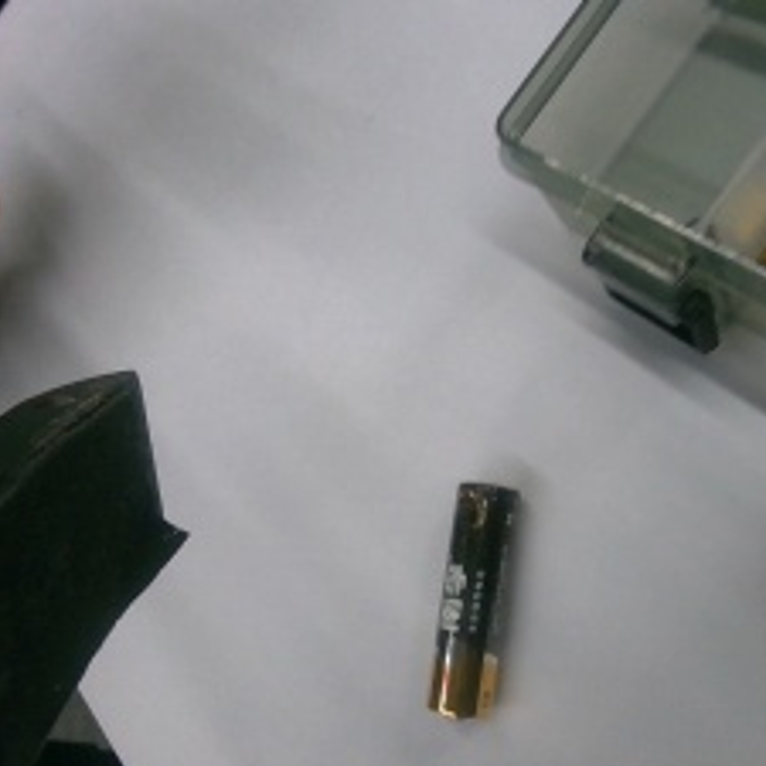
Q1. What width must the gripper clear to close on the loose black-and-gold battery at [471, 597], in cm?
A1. 1.2 centimeters

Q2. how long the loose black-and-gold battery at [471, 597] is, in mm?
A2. 49 millimeters

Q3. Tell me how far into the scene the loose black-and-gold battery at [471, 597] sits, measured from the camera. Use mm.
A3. 157 millimeters

